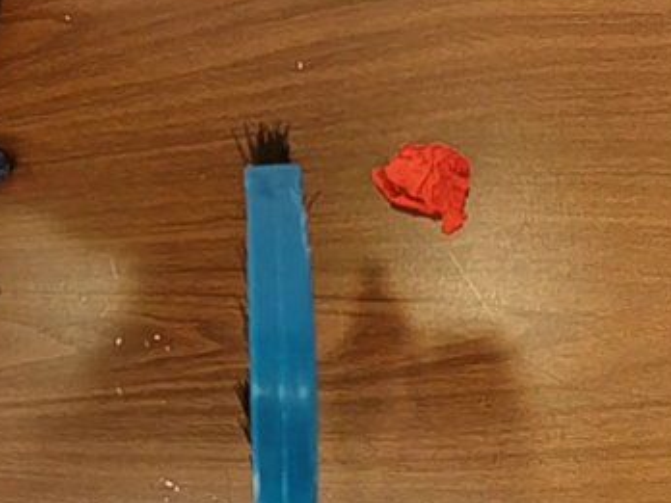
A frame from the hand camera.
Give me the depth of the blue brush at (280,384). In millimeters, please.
74 millimetres.

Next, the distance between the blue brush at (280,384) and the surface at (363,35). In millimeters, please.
260 millimetres.

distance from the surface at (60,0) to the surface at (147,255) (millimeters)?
171 millimetres.

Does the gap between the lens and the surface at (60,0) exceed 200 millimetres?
Yes.

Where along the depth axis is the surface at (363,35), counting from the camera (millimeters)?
304 millimetres.

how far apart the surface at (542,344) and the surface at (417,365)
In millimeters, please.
56 millimetres.

